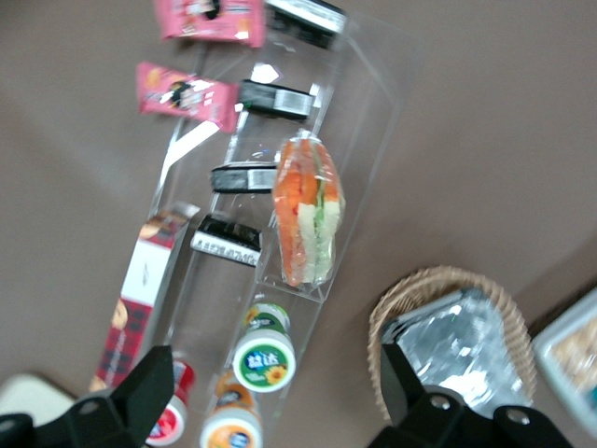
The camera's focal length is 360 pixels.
<question>Can you tell me which is farther away, the sandwich @ [307, 210] or the spot at [534, 18]?</question>
<answer>spot at [534, 18]</answer>
<question>Does the spot at [296, 107] lie farther from the camera than the spot at [173, 156]?</question>
<answer>no</answer>
<question>Judging from the image, how far is the spot at [136, 249] from the spot at [275, 288]? (in centimetres) Leave out the unit.</question>
<answer>21.2</answer>
<question>Please compare the spot at [136, 249] and the spot at [440, 72] and say which is nearer to the camera.</question>
<answer>spot at [136, 249]</answer>
<question>Give me the depth of the spot at [275, 288]. (in centimetres) Leave out the unit.</question>
<answer>54.4</answer>
<question>Find the distance between the spot at [44, 73] and the camera. (in centimetres) Leave out the unit.</question>
<answer>46.9</answer>
<question>I'd like to know the distance between the spot at [173, 156] and the sandwich @ [307, 210]. (in centimetres) Leave out the unit.</question>
<answer>30.3</answer>
